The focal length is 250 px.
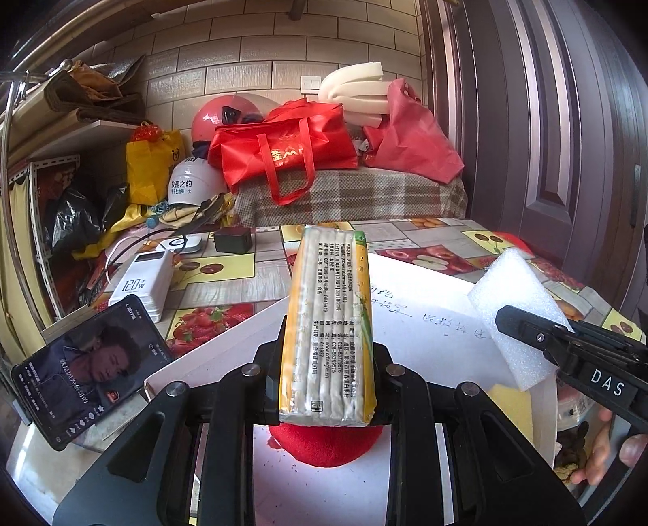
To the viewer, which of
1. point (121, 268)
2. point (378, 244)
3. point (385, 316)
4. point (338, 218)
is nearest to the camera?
point (385, 316)

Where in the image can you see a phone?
(89, 368)

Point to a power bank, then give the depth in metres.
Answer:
(142,283), 0.253 metres

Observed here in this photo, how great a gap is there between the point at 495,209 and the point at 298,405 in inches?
39.26

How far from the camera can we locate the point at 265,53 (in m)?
0.719

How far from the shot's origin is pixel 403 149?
0.647 metres

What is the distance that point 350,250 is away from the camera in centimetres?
9.1

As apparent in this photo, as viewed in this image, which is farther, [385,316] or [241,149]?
[241,149]

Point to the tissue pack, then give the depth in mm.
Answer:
[328, 324], 76 mm

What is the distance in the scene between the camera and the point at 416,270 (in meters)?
0.303

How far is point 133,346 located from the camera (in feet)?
0.518

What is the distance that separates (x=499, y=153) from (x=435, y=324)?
82.1cm

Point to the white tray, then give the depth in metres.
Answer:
(425, 344), 0.226 metres

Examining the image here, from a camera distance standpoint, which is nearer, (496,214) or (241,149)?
(241,149)

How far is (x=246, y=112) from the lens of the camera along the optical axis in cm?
66.2

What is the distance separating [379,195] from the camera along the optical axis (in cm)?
69.9

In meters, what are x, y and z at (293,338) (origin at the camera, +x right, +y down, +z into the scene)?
(-0.008, 0.022, 0.073)

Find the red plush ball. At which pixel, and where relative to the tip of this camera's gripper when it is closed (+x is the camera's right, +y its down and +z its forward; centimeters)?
[324, 443], offset (0.2, 5.3, -3.0)

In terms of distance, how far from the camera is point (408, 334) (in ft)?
0.791

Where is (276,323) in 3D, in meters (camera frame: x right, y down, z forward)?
(-0.041, 0.054, 0.222)

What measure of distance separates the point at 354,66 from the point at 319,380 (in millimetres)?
851

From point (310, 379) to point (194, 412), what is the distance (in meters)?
0.040
